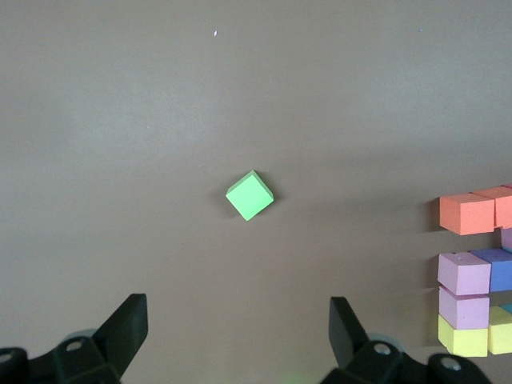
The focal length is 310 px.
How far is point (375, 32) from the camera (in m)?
0.541
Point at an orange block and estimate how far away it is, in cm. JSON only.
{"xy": [466, 214], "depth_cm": 54.0}
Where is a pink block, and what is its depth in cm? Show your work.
Location: (466, 312)
Endpoints: (464, 295), (464, 329)
Apparent span = 329 - 295 = 34 px
Real span ≈ 6.5 cm
Distance from the camera = focal length * real span / apparent span = 310 * 6.5 / 34 = 59.3 cm
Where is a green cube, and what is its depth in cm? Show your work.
Location: (250, 195)
Endpoints: (235, 207), (264, 184)
Apparent span = sqrt((264 - 235)^2 + (207 - 184)^2) = 37 px
Real span ≈ 6.4 cm
Distance from the camera = focal length * real span / apparent span = 310 * 6.4 / 37 = 53.6 cm
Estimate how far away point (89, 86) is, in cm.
56.2
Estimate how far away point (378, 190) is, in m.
0.595
